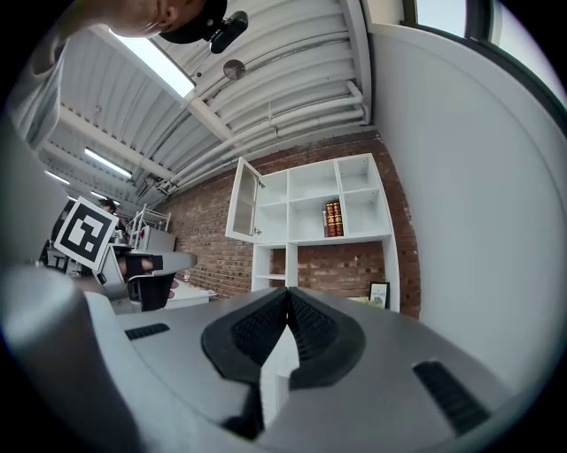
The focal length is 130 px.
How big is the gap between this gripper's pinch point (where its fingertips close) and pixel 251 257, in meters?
1.38

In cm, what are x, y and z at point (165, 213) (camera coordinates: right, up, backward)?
(-319.4, 23.9, -280.9)

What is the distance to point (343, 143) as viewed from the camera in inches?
53.89

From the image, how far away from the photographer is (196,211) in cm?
211.7

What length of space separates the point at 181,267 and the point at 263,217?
1.04 metres

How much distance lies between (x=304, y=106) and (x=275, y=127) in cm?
50.6

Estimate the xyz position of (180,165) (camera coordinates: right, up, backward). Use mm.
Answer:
(-2310, 1236, -2330)

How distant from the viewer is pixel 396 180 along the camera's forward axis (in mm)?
1039

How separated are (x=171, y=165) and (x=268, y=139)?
246.7 centimetres

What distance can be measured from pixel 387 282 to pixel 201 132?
2.89 metres

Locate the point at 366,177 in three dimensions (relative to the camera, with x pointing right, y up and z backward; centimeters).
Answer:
(71.7, 41.1, -107.6)

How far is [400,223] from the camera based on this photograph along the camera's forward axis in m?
0.94

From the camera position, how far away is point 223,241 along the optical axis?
1625 millimetres

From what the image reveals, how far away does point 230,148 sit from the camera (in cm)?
171.6

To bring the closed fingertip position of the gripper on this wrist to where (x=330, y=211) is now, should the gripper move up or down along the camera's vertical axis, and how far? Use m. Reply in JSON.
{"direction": "up", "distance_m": 0.134}

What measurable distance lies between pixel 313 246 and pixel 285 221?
34.4 cm

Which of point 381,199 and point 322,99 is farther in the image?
point 322,99

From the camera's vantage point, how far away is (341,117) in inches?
44.47

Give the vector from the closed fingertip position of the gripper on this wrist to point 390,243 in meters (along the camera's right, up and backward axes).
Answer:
(0.679, -0.084, -0.636)

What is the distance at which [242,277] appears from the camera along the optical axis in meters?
1.37

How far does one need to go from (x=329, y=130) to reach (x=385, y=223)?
1.23 meters

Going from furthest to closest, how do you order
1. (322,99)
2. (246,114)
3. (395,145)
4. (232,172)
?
1. (232,172)
2. (246,114)
3. (322,99)
4. (395,145)

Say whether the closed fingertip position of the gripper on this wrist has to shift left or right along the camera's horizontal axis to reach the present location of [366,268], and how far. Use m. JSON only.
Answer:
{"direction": "right", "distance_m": 0.645}

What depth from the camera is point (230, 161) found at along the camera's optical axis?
72.48 inches

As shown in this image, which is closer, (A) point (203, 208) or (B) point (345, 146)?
(B) point (345, 146)

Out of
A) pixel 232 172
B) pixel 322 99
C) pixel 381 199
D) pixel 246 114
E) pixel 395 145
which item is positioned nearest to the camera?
pixel 381 199
